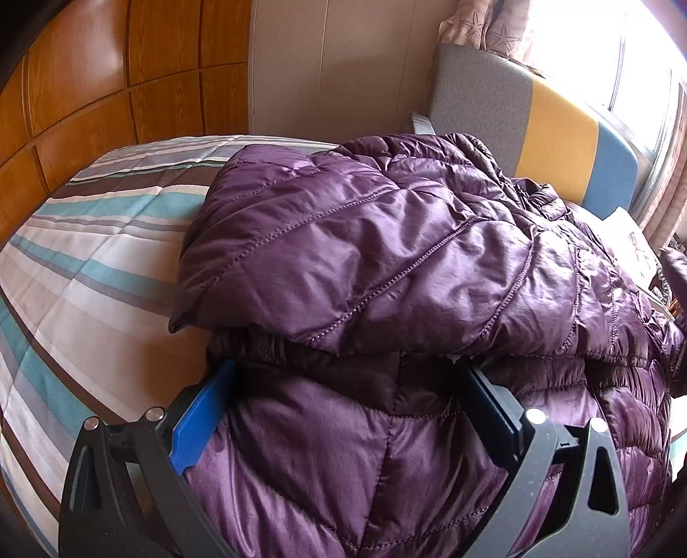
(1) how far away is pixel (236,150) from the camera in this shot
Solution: 29.6 centimetres
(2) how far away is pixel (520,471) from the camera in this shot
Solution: 4.1 centimetres
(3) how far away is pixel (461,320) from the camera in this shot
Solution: 8.5 centimetres
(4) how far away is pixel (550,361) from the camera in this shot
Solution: 9.9 centimetres
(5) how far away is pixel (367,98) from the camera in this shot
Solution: 101.9 centimetres
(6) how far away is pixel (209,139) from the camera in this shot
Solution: 33.6 centimetres
